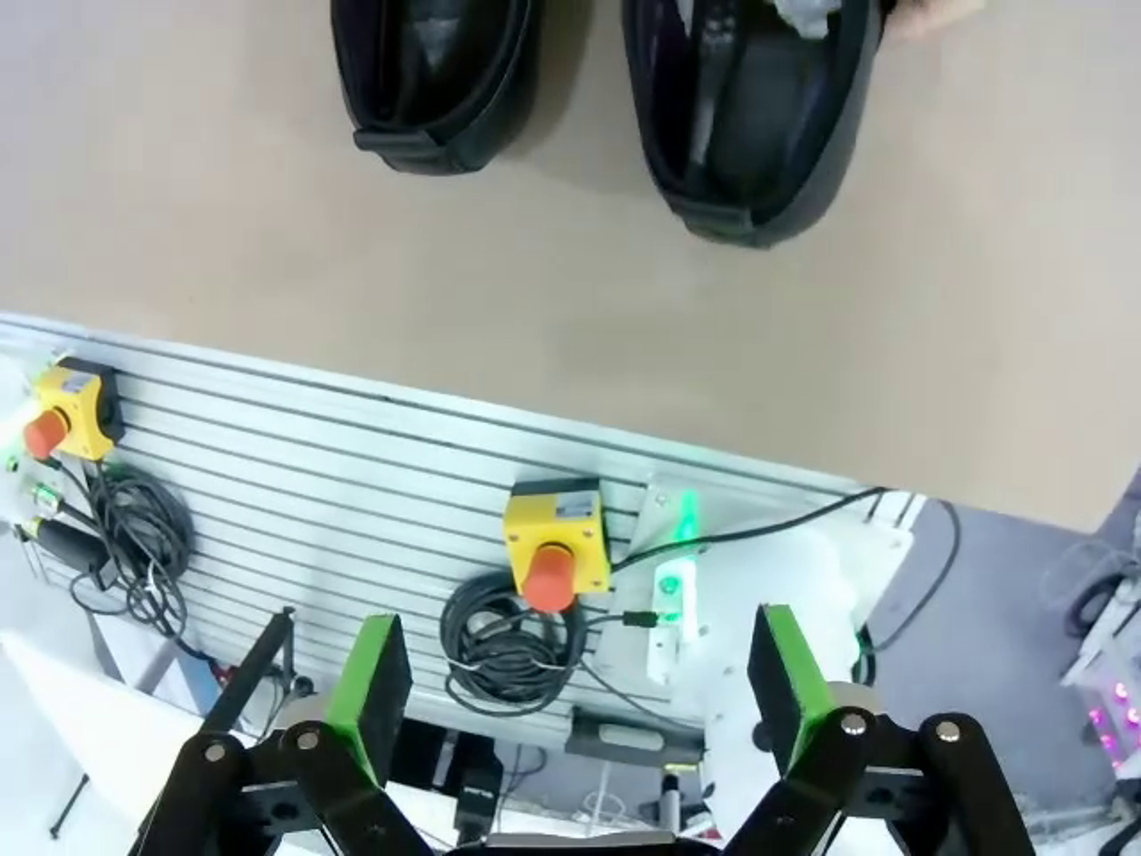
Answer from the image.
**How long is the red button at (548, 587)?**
About 5.1 cm, I think.

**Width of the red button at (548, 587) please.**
Probably around 3.3 cm.

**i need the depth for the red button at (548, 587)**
45.0 cm, roughly.

